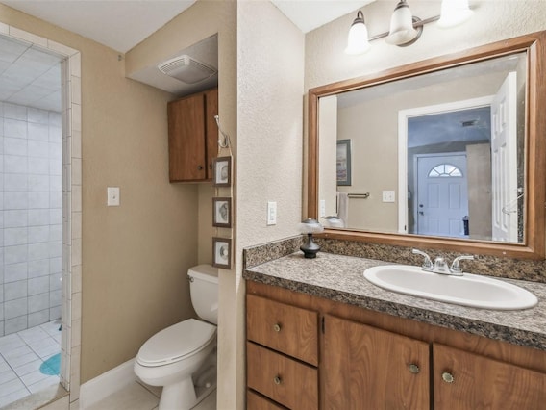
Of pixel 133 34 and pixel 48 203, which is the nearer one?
pixel 133 34

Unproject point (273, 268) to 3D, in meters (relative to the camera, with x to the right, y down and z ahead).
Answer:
(0.00, 0.30, 1.28)

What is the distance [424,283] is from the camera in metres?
1.20

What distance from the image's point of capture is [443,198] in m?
1.32

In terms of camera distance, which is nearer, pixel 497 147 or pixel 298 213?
pixel 497 147

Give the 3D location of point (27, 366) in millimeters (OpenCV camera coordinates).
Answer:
(-1852, 1214, 1986)

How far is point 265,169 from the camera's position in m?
1.41

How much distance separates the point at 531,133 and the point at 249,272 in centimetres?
131

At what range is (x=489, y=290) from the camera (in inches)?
41.7

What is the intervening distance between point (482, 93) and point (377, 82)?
1.57 feet

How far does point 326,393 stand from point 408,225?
0.88 meters

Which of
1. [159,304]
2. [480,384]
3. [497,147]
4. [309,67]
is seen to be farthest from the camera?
[159,304]

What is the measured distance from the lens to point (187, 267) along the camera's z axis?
2.23m

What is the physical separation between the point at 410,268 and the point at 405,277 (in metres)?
0.06

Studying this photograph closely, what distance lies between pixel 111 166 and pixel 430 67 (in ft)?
6.38

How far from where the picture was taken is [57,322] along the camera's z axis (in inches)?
105

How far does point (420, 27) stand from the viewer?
4.31ft

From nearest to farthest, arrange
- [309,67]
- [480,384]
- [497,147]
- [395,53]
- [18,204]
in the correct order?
[480,384]
[497,147]
[395,53]
[309,67]
[18,204]

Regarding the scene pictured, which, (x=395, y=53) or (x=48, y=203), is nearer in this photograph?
(x=395, y=53)

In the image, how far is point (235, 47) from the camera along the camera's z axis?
4.03 ft

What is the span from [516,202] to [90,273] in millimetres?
2294

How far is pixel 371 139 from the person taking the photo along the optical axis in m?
1.54

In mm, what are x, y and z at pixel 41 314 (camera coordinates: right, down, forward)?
(-2315, 1092, 2639)
